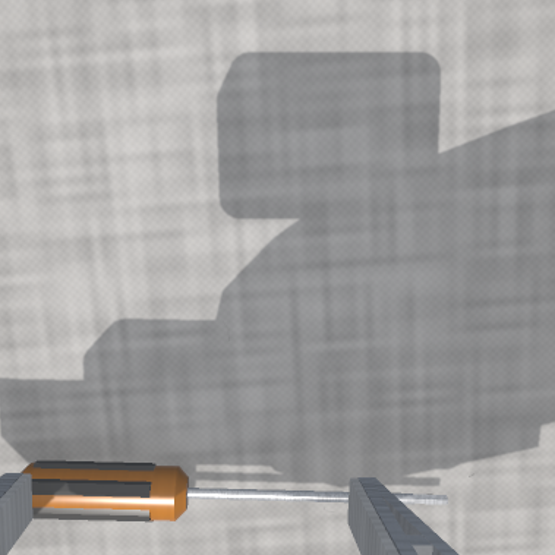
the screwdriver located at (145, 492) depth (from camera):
12.1 cm.
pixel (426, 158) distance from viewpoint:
13.5 cm.
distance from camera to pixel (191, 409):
13.6 cm.
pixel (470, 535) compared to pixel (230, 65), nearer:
Pixel (230, 65).
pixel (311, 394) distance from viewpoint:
13.9 cm.
